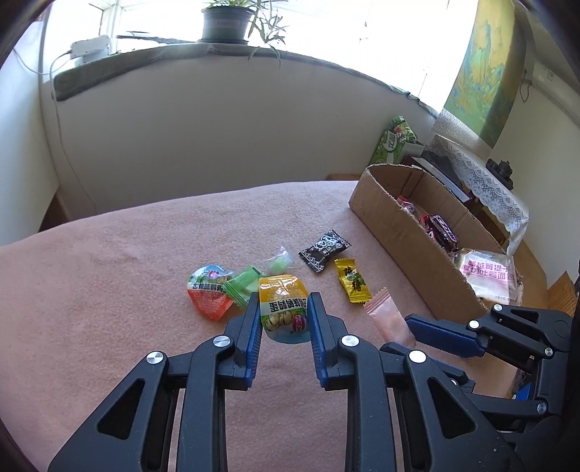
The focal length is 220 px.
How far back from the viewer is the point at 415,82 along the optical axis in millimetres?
664

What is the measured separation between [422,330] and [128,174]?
0.686 metres

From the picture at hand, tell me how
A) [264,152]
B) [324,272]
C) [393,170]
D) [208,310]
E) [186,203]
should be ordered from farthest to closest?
[264,152] → [393,170] → [186,203] → [324,272] → [208,310]

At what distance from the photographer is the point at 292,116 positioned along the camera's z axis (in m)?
0.607

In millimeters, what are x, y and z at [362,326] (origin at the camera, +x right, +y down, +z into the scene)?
(67, 75, 178)

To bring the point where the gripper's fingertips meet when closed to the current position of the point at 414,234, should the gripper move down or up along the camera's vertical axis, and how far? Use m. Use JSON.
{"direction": "up", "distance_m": 0.041}

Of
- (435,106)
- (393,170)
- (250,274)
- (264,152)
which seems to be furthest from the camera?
(435,106)

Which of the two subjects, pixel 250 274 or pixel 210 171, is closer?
pixel 250 274

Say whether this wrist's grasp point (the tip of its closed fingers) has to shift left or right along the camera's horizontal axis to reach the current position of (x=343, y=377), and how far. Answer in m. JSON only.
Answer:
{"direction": "right", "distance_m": 0.020}

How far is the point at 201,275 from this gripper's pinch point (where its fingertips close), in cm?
7.6

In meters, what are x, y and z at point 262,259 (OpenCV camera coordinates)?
(-0.022, 0.017, 0.208)

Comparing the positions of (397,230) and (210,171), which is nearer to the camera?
(397,230)

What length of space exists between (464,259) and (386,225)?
12.2 cm

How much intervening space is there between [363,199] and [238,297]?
187mm

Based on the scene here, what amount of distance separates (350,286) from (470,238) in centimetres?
24.4

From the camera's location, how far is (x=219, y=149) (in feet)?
1.926

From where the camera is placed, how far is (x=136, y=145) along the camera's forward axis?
17.58 inches

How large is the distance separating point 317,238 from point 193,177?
51.7 cm

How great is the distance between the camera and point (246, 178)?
2.325 feet

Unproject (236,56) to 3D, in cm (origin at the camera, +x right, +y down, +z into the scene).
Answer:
(-12.2, -45.4, 40.2)

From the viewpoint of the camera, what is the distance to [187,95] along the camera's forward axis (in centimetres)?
42.7

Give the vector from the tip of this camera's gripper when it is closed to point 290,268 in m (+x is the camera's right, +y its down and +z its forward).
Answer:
(0.004, -0.009, 0.076)

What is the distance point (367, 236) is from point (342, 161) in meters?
0.674

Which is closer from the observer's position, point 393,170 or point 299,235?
point 299,235

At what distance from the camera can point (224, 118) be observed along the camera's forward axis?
52.1cm

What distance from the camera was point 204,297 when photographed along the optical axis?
0.511ft

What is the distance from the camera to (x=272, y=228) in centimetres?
23.8
